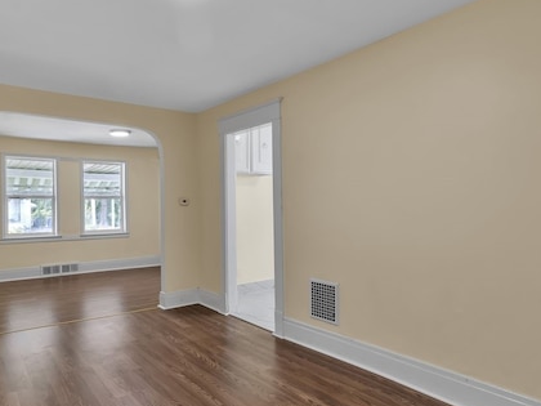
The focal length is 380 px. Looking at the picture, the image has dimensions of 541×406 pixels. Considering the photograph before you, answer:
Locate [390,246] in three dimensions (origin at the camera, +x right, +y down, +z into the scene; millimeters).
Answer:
(848, 322, 2875)

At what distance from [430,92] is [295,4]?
1.06 meters

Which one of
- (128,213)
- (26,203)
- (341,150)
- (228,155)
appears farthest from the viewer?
(128,213)

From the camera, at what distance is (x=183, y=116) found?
474 cm

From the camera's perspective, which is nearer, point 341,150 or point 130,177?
point 341,150

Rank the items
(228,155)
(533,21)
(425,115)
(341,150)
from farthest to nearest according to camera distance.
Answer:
(228,155)
(341,150)
(425,115)
(533,21)

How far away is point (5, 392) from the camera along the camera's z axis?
88.9 inches

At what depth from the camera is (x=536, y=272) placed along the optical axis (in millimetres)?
2254

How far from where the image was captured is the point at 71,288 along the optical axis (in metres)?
5.47

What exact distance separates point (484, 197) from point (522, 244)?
1.04 feet

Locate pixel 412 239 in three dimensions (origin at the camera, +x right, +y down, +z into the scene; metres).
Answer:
(0.96, 0.25, 2.76)

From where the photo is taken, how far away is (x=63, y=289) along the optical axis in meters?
5.36

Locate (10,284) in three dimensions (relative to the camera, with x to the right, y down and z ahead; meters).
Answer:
(-4.28, 1.34, 5.60)

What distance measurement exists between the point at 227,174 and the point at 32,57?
2255mm

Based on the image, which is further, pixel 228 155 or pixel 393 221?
pixel 228 155

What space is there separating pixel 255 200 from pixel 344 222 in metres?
2.93

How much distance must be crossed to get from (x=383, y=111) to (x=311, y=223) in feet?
3.58

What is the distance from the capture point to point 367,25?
2691 mm

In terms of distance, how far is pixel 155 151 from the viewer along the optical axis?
7.70 meters

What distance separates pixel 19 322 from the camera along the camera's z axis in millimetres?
3708

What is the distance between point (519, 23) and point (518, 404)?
210cm

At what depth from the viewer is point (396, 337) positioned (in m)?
2.82

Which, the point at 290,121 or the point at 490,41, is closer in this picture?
the point at 490,41
